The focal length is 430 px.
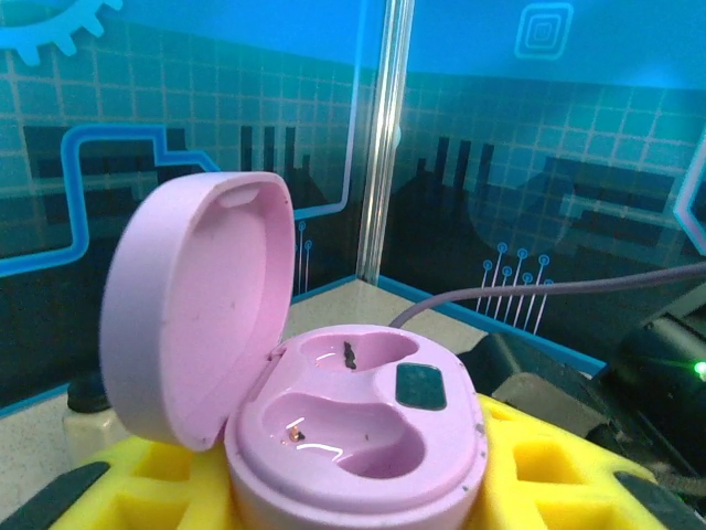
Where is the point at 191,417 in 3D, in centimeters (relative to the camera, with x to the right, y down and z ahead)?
(-2.2, 2.1, 5.9)

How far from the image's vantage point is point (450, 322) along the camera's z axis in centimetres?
75.2

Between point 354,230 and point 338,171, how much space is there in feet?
0.469

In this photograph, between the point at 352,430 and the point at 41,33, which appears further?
the point at 41,33

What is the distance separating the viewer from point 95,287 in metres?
0.523

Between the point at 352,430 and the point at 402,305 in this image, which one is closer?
the point at 352,430

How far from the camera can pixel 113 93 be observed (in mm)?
476

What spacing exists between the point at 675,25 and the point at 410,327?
1.805 ft

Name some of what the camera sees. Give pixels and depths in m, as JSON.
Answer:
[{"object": "open charging case", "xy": [364, 431], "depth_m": 0.066}]

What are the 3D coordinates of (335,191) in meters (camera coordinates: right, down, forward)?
(-0.032, -0.138, 0.817)

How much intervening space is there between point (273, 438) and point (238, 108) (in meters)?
0.617

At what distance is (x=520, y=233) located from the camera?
2.411 feet

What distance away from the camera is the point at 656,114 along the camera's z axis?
0.581m

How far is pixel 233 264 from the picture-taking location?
8.0 cm

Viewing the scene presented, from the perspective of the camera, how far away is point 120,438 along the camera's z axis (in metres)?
0.360

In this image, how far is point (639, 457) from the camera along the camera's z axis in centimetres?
17.2

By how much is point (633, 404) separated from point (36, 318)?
567 mm
